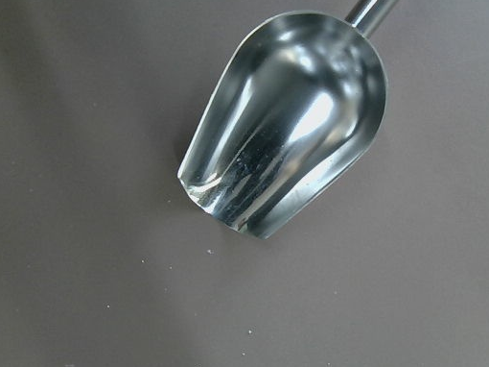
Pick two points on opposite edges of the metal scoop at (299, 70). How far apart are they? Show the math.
Physical size ≈ 9.3 cm
Endpoints: (242, 42), (383, 113)
Apparent size = sqrt((383 - 242)^2 + (113 - 42)^2) = 158 px
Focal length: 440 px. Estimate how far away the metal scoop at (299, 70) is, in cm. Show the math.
Depth = focal length * physical size / apparent size = 440 * 9.3 / 158 = 25.9 cm
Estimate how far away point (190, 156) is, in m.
0.273
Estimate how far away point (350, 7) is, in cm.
30.1
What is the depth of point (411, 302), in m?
0.321
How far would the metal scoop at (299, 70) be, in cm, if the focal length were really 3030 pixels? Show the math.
Depth = focal length * physical size / apparent size = 3030 * 9.3 / 158 = 178.3 cm
